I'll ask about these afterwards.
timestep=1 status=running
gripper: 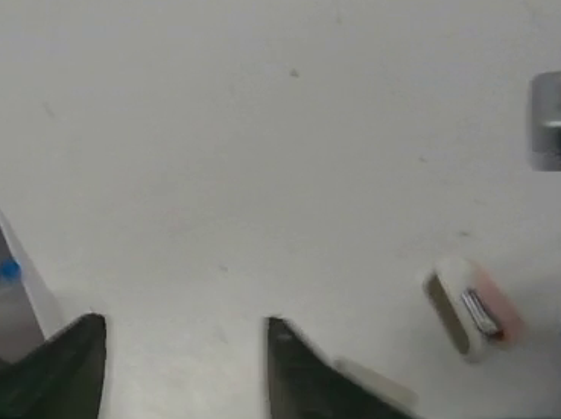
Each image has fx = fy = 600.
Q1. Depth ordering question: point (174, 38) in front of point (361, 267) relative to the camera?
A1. No.

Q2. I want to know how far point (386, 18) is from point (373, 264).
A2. 24.2 centimetres.

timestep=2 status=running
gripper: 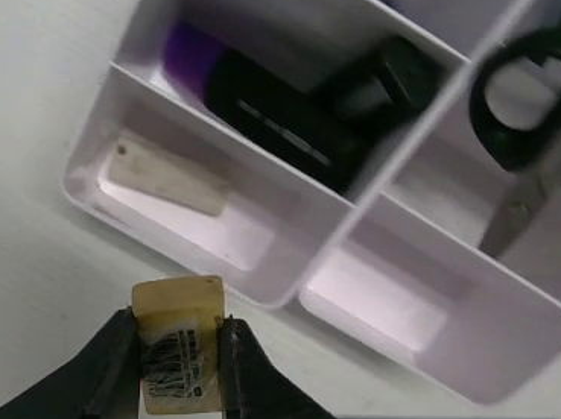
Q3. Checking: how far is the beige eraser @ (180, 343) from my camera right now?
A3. 13.3 centimetres.

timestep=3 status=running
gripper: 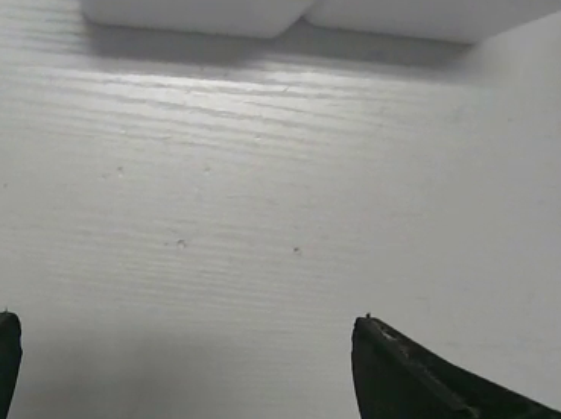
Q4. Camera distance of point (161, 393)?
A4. 26.9 centimetres.

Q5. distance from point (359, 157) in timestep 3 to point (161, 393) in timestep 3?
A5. 14.4 centimetres.

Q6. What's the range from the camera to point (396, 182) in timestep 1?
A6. 47.5 centimetres.

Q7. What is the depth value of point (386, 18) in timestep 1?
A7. 55.9 centimetres.

